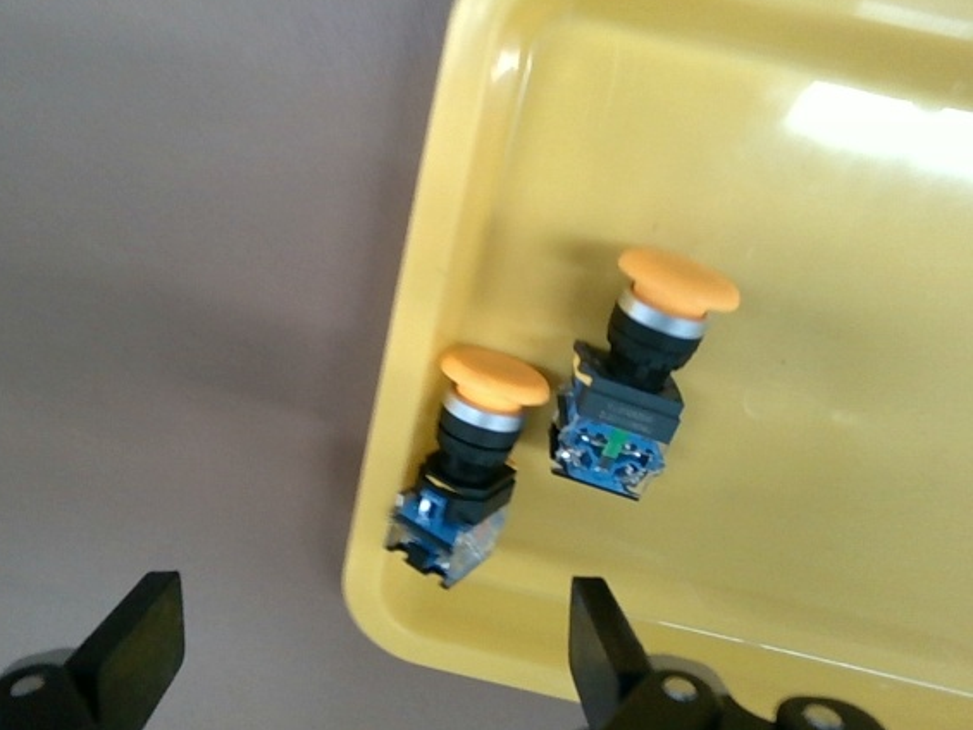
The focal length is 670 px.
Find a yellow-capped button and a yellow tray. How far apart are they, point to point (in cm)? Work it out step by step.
Yellow-capped button: at (681, 286), depth ≈ 20.4 cm
Yellow tray: at (749, 105), depth ≈ 20.9 cm
Difference across the image ≈ 6.3 cm
Depth difference = 20.9 − 20.4 = 0.5 cm
Total distance = √(difference across the image² + depth difference²) = √(6.3² + 0.5²) = 6.3 cm
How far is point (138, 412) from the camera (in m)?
0.270
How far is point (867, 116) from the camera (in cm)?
20.7
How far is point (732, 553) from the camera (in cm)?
26.6
